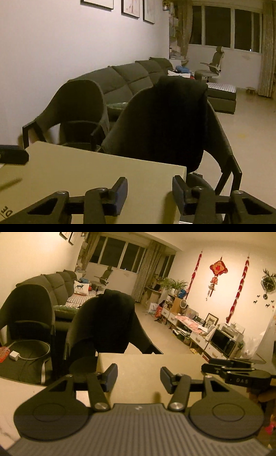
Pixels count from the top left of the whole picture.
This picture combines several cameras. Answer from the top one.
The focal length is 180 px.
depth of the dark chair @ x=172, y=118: 0.70 m.
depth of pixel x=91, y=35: 1.49 m.
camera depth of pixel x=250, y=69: 3.84 m.
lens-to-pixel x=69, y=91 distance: 1.06 m.
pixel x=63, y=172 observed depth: 0.19 m.
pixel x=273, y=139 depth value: 1.93 m.
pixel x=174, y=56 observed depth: 4.00 m.
